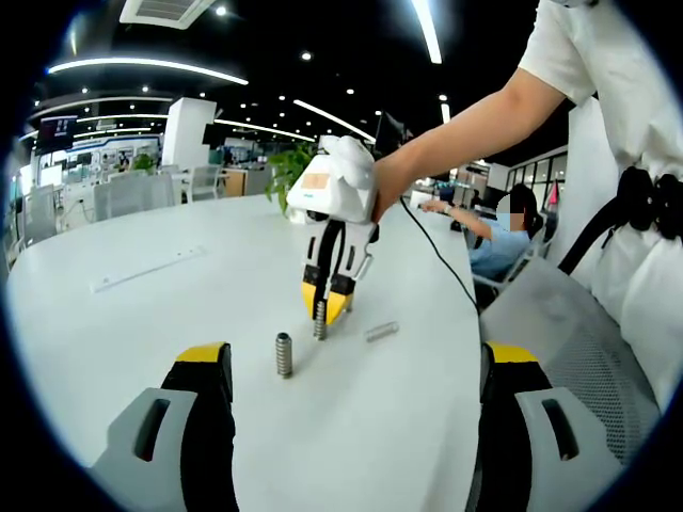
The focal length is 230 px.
Could you check if the surface at 355,415 is closer to the camera than 100 mm?
[1] Yes [2] No
-> 2
In the actual world, the surface at 355,415 is how far from the surface at 194,178?
[1] 2050 mm [2] 3195 mm
-> 2
Can you tell me whether the surface at 427,323 or the surface at 535,163 is closer to the camera?
[1] the surface at 535,163 [2] the surface at 427,323
-> 2
The surface at 493,269 and the surface at 466,277: distance?
[1] 151 mm [2] 625 mm [3] 307 mm
-> 2
Note to self: check how much farther the surface at 493,269 is from the camera than the surface at 466,277.
[1] 792 mm [2] 455 mm [3] 1378 mm
-> 2
Depth check: which is nearer the camera, the surface at 271,238 or the surface at 194,178?
[1] the surface at 194,178 [2] the surface at 271,238
-> 2
How far would I have to move to get from the surface at 427,323 to the surface at 271,238 in a straight line?
[1] 263 mm [2] 457 mm [3] 152 mm [4] 792 mm
-> 2
